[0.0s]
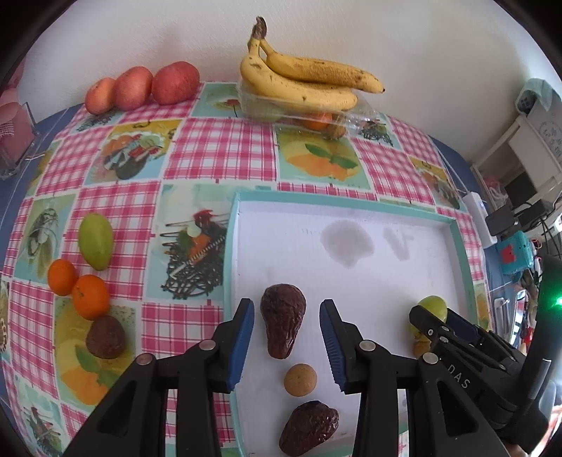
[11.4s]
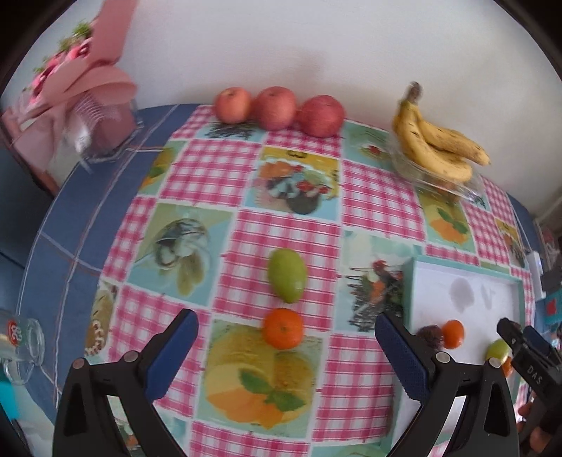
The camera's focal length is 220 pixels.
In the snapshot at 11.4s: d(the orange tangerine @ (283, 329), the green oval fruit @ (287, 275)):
49 mm
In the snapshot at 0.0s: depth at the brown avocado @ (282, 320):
144 mm
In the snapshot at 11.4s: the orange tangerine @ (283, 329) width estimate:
38 mm
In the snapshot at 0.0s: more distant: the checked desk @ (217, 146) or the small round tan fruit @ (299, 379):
the checked desk
